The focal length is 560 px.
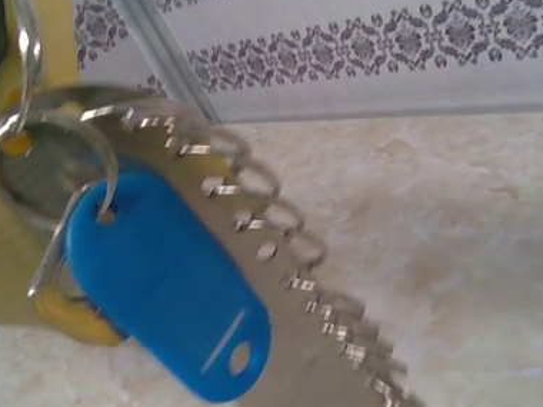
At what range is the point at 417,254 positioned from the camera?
0.446 metres

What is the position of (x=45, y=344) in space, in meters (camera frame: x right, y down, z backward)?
(-0.241, 0.151, -0.591)

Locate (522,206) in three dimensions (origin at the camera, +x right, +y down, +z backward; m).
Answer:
(0.196, 0.003, -0.436)

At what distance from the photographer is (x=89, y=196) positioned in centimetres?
8.8

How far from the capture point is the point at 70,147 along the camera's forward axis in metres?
0.088

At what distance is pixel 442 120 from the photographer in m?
0.587

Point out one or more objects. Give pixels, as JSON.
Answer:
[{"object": "keyring", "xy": [300, 383]}]

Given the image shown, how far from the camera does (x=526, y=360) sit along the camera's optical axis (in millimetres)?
330

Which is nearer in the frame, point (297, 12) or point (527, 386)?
point (527, 386)

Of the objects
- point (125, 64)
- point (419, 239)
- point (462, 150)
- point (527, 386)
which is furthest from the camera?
point (125, 64)

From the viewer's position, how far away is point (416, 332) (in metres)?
0.385

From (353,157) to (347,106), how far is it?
0.451ft

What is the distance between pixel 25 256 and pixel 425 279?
0.365 meters

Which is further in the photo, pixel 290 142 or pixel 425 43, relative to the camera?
pixel 290 142

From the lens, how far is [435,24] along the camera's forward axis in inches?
22.76

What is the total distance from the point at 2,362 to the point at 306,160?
1.322ft

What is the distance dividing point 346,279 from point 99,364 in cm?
24.7

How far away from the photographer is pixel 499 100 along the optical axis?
585 mm
